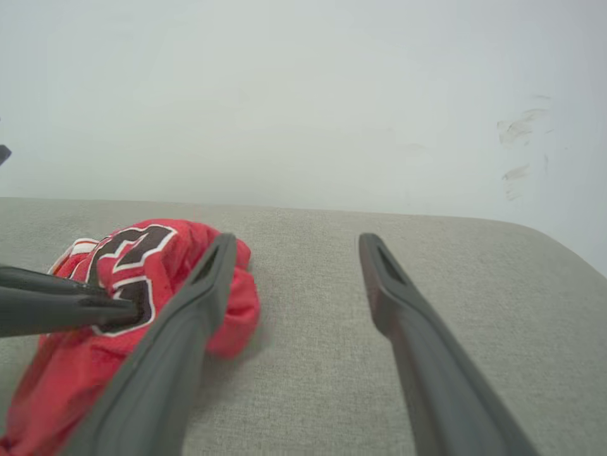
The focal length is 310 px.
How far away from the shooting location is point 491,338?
259 millimetres

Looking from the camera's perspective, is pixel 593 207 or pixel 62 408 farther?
pixel 593 207

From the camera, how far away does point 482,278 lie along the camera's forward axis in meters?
0.33

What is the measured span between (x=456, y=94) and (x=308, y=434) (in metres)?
0.58

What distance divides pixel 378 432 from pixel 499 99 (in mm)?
593

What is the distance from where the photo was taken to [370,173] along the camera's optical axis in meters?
0.63

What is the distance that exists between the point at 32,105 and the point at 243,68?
469mm

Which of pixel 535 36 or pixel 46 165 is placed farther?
pixel 46 165

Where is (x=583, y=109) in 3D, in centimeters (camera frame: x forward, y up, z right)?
(55.1, 21.4, 50.9)

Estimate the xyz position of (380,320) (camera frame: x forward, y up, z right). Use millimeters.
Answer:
(85, -25, 21)

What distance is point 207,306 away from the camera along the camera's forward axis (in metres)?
0.08

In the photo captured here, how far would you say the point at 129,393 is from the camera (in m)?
0.06

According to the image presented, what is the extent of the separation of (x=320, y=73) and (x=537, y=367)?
0.52m

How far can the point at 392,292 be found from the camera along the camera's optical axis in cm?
7.9

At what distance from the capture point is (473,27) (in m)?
0.51

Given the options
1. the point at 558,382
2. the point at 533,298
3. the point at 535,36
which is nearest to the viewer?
the point at 558,382

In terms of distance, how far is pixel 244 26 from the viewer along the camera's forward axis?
52.5 centimetres

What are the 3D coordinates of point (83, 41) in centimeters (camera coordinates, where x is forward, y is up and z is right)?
(54.8, 35.3, -41.5)

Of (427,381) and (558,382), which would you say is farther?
(558,382)

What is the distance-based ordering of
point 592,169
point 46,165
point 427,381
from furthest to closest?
point 46,165 > point 592,169 > point 427,381

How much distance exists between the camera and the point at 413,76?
545mm

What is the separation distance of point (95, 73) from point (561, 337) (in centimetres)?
80.5

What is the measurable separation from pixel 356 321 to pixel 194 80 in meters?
0.53
